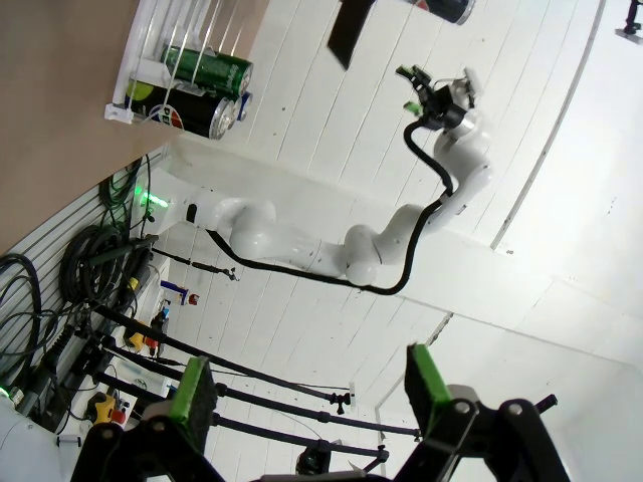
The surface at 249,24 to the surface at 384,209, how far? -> around 1.58 meters
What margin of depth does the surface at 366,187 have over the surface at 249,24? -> around 1.36 meters
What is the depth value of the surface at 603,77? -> around 1.75 meters
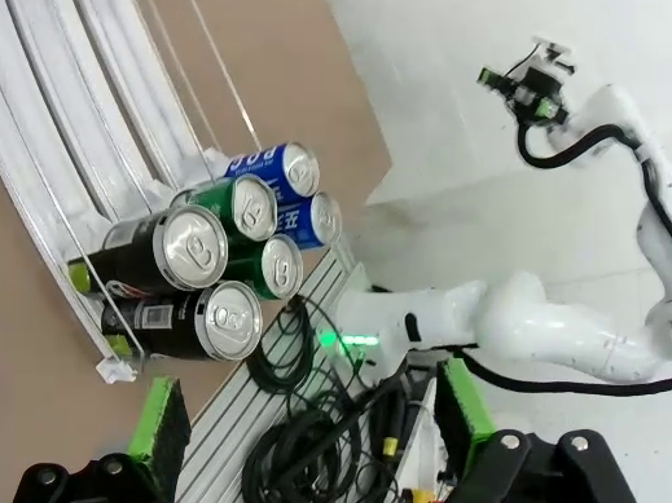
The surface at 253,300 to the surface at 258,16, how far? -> around 0.48 meters
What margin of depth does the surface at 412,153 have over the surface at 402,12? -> around 0.28 meters
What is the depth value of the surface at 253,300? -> around 0.32 meters
